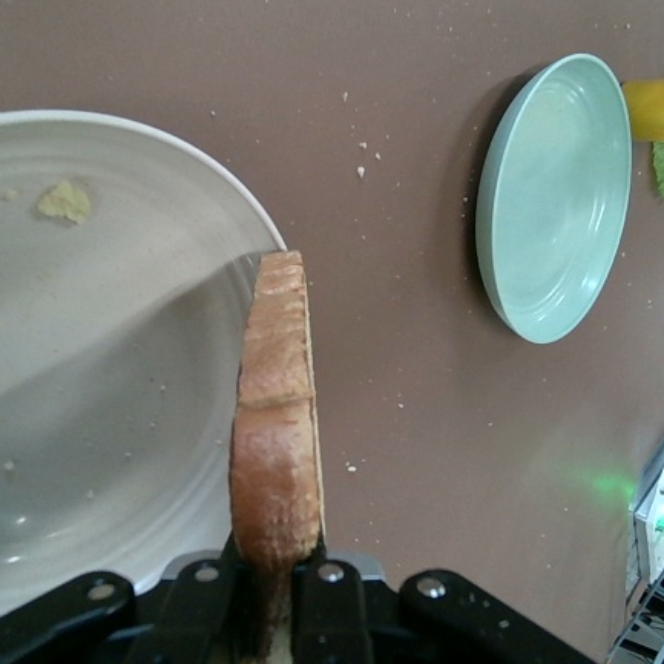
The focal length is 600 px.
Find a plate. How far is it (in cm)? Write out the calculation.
Location: (552, 197)
Edges: (525, 337), (581, 54)
Size in pixels = √((581 − 525)² + (337 − 54)²) = 288 px
Real size ≈ 19.0 cm
Distance = focal length × real size ÷ size in pixels = 600 × 19.0 ÷ 288 = 39.6 cm
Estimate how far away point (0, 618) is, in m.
0.102
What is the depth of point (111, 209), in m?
0.214
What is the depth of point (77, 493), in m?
0.219
